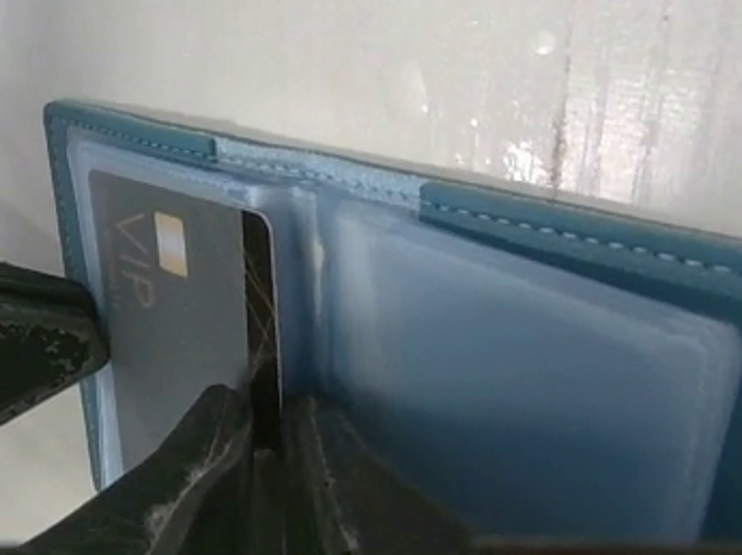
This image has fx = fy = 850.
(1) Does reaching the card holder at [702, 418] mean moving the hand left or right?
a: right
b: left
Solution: a
